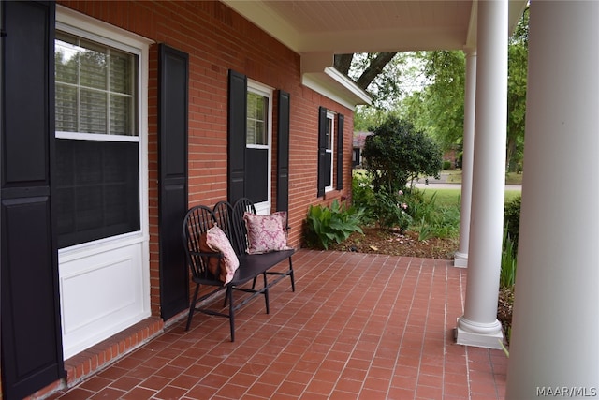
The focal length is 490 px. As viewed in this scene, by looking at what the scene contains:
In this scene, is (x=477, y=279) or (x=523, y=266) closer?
(x=523, y=266)

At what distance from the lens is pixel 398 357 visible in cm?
358

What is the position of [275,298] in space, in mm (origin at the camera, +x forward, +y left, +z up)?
(5004, 242, -998)

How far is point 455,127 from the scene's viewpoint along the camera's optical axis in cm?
1916

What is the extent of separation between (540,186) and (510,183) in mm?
28364

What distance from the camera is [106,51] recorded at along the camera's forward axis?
3.48 metres

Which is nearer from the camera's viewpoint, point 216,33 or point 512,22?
point 216,33

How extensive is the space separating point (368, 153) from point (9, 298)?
901 centimetres

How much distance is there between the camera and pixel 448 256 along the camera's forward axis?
7297 millimetres

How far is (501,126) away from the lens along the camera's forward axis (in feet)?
12.2

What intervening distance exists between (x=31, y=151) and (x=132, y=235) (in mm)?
1282

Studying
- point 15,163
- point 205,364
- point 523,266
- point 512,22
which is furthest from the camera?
point 512,22

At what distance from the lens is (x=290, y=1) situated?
548cm

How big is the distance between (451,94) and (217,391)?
11.5 metres

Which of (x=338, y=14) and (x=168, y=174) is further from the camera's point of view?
(x=338, y=14)

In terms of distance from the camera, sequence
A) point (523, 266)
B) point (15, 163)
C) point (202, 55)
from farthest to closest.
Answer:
point (202, 55), point (15, 163), point (523, 266)

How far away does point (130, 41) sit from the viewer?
364 cm

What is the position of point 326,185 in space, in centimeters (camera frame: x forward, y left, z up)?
(1001, -54, 29)

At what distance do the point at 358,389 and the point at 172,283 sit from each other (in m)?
1.83

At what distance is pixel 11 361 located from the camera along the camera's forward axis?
8.43 ft

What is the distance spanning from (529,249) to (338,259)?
5670mm

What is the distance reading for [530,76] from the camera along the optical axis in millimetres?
1426

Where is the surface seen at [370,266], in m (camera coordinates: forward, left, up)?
(6.60, -0.95, -0.89)
